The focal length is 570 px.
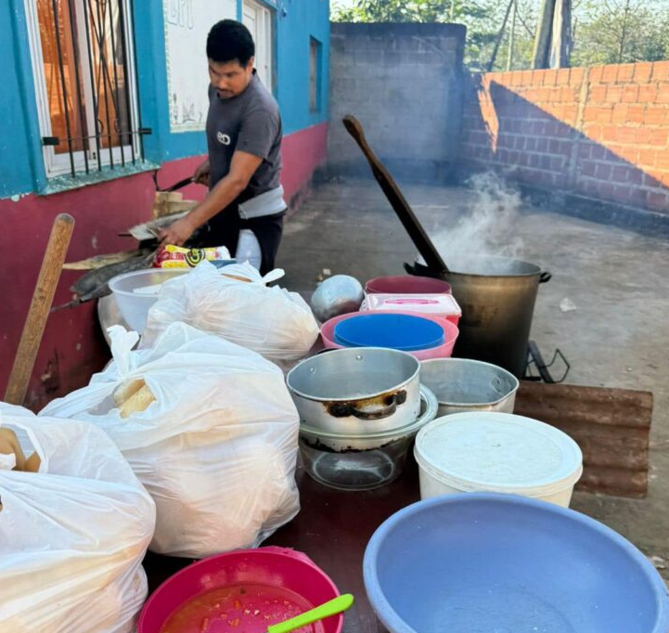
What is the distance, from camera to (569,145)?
9.80 meters

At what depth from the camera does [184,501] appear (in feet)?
2.93

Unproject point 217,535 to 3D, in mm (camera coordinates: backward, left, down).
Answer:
(-922, 191, 356)

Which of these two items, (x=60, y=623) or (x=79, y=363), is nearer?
(x=60, y=623)

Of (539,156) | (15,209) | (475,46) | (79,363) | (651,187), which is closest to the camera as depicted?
(15,209)

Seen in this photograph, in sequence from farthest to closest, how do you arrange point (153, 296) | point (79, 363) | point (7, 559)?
point (79, 363) > point (153, 296) > point (7, 559)

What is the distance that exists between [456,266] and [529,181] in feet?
29.4

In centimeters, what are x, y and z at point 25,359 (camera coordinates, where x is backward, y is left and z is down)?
(-122, 67, 9)

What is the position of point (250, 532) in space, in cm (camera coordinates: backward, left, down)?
(-96, 14, 36)

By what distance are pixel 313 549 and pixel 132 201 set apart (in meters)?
2.67

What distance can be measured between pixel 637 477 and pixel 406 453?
1453mm

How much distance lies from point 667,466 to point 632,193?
6790 millimetres

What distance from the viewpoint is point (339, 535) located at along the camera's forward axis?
1.07m

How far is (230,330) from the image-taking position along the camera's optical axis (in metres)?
1.43

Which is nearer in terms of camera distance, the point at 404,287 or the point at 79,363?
the point at 404,287

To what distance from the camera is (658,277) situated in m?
5.99

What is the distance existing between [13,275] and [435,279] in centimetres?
168

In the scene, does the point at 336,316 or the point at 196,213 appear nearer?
the point at 336,316

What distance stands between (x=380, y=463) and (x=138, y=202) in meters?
2.55

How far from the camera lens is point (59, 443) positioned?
0.81 metres

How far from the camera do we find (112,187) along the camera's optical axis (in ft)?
9.76

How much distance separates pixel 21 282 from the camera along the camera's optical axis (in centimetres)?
232

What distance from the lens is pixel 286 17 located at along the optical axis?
7505mm
